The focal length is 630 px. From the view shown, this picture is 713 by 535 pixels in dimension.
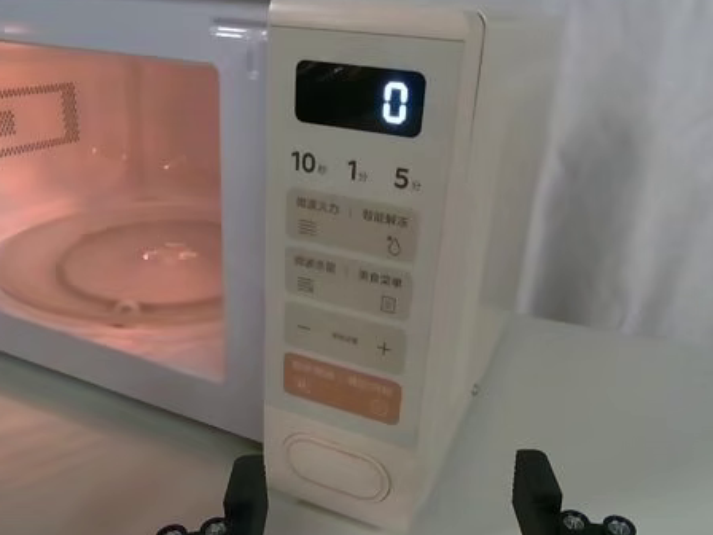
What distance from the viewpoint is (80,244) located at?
54.2 cm

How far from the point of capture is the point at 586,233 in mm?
619

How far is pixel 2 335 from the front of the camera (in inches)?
17.00

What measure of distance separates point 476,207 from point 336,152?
0.069 meters

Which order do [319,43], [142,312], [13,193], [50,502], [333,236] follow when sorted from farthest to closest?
1. [13,193]
2. [142,312]
3. [50,502]
4. [333,236]
5. [319,43]

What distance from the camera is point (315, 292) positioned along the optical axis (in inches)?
11.33

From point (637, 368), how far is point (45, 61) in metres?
0.571

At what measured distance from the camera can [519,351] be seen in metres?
0.510

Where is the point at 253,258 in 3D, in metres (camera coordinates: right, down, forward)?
(-0.049, -0.004, 0.302)

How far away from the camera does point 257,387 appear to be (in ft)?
1.115

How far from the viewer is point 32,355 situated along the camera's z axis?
42.4cm

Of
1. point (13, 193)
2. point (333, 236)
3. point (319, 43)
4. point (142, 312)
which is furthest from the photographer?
point (13, 193)

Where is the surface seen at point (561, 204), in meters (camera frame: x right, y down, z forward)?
(0.203, -0.062, 0.619)

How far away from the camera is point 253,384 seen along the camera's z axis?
34.0 cm

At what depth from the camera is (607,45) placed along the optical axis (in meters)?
0.559

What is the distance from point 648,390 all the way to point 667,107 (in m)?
0.262

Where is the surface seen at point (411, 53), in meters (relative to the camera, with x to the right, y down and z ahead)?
(0.020, -0.079, 0.230)

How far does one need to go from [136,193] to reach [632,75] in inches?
19.43

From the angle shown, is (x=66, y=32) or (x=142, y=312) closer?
(x=66, y=32)

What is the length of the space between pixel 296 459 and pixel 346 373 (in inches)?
2.60

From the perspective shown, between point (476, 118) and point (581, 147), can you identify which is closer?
point (476, 118)

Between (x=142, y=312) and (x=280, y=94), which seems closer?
(x=280, y=94)

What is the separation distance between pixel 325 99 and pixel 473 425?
0.841 feet
